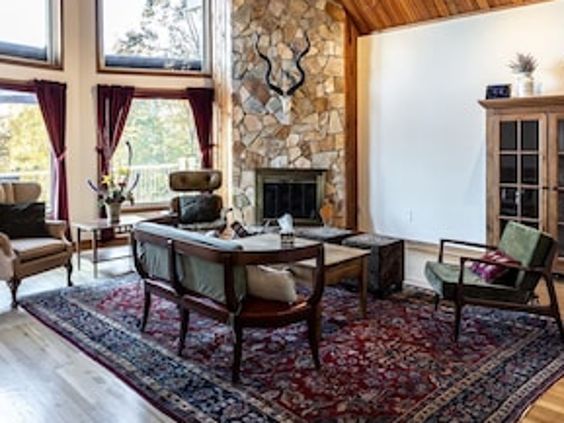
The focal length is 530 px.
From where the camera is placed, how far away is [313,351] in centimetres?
339

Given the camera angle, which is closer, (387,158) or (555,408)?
(555,408)

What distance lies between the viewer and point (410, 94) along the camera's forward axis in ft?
22.1

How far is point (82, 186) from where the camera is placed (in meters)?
6.64

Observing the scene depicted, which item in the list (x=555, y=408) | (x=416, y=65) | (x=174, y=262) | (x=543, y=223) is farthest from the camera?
(x=416, y=65)

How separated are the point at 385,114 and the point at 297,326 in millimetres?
3854

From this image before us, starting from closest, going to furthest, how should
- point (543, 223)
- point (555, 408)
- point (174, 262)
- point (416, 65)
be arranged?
point (555, 408)
point (174, 262)
point (543, 223)
point (416, 65)

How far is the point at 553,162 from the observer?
5.06 metres

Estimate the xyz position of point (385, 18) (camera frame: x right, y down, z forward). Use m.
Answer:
(1.39, -2.60, 6.78)

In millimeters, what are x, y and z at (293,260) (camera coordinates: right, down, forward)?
(80, 269, 3231)

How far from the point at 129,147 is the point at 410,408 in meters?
5.28

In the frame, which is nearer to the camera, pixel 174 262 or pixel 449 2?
pixel 174 262

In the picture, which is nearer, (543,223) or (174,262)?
(174,262)

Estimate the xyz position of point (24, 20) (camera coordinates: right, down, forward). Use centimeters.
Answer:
(-300, -226, 614)

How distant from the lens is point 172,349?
3.77 metres

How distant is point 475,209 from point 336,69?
2632 mm

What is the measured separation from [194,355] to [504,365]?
6.47 feet

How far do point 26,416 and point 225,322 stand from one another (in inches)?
43.3

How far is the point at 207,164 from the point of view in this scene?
7448mm

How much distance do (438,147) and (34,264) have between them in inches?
182

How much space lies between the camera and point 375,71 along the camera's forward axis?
710 centimetres

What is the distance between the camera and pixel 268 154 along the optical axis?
282 inches

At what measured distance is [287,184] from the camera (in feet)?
23.0
